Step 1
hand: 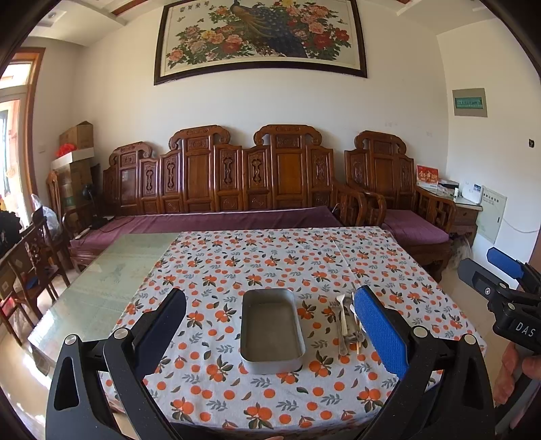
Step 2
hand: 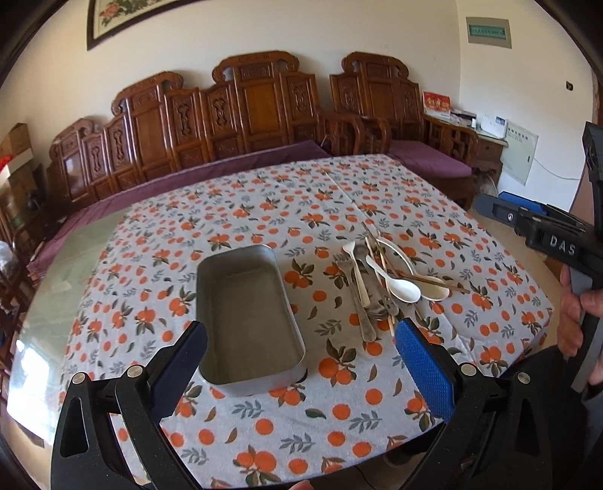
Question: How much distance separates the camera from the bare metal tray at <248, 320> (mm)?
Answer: 320 millimeters

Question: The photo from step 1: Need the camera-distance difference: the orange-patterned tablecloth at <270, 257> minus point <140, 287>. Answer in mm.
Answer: 180 millimeters

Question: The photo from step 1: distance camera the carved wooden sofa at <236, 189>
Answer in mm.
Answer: 1548 millimeters

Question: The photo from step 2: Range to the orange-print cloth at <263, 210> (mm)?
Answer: 540 millimeters

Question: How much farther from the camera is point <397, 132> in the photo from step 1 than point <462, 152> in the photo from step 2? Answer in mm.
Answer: 373 millimeters

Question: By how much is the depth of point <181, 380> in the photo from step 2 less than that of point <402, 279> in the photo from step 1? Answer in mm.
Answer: 499 millimeters

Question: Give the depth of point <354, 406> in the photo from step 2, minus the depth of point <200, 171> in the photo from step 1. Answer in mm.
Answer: -1301 millimeters

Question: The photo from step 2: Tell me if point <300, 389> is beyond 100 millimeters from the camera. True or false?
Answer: true

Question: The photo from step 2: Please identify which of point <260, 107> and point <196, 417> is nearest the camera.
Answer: point <196, 417>

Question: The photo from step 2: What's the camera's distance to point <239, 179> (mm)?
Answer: 699 millimeters

